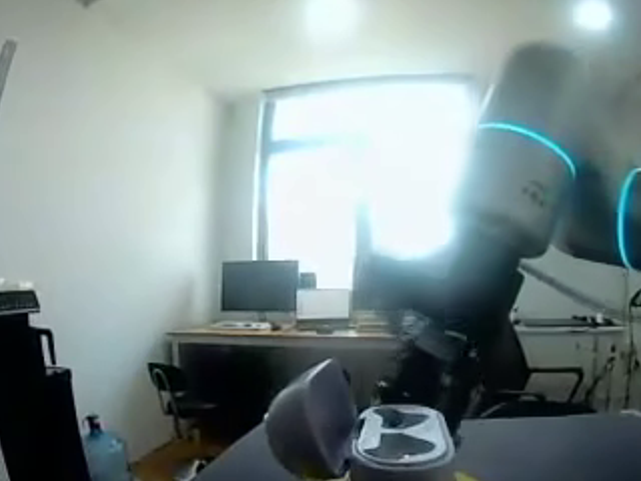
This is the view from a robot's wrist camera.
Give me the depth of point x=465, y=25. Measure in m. 2.09
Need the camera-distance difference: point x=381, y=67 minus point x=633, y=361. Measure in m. 0.79
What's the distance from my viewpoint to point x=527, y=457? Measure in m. 0.45
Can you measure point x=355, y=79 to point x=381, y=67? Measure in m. 0.24
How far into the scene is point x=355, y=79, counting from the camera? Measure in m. 2.85
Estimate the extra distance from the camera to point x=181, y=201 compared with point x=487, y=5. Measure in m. 0.79
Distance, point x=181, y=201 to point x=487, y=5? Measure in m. 2.14
